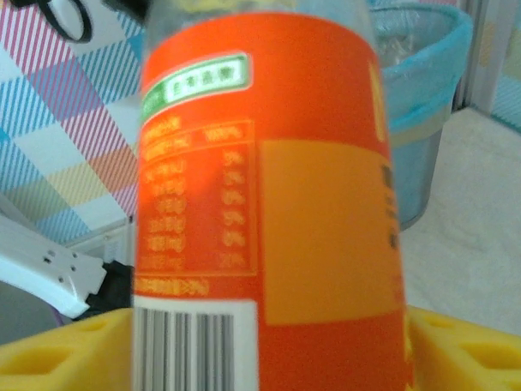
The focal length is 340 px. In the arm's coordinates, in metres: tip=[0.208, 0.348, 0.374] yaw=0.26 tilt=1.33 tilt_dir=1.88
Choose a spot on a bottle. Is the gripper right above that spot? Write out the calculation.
Bottle: at (270, 297)
Spot straight below the gripper: (265, 325)
Offset right in the picture ≈ 0.008 m
Offset up in the picture ≈ -0.012 m (measured parallel to the ground, though from here the point appears above the landing spot)
Picture right, in the arm's axes = (cos(yaw), sin(yaw)) = (cos(0.26), sin(0.26)) = (0.966, 0.257)
Picture up, in the arm's axes = (-sin(yaw), cos(yaw)) = (-0.257, 0.966)
Move = offset right * picture right + offset up * picture up = 0.008 * (0.966, 0.257) + (-0.012) * (-0.257, 0.966) = (0.011, -0.010) m
Target = tip + move = (0.208, 0.348) + (0.011, -0.010) = (0.219, 0.338) m
Distance to move = sqrt(0.011^2 + (-0.010)^2) = 0.015 m
Lined up (within 0.02 m)? 0.015 < 0.02, so yes
